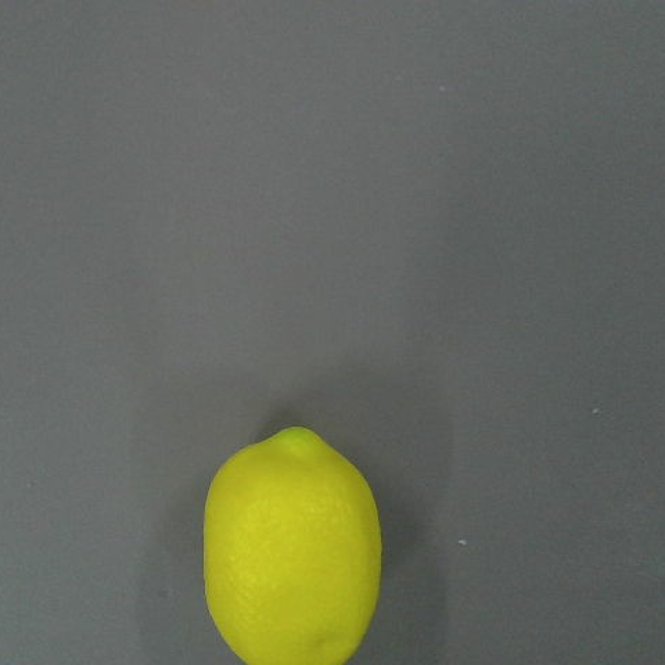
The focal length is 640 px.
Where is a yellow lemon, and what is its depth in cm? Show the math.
Position in the image: (290, 529)
Edge pixels: (204, 545), (380, 545)
Apparent size = 380 - 204 = 176 px
Real size ~ 6.1 cm
Distance from the camera = focal length * real size / apparent size = 640 * 6.1 / 176 = 22.2 cm
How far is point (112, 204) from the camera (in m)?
0.258
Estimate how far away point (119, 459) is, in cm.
26.9
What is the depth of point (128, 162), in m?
0.256
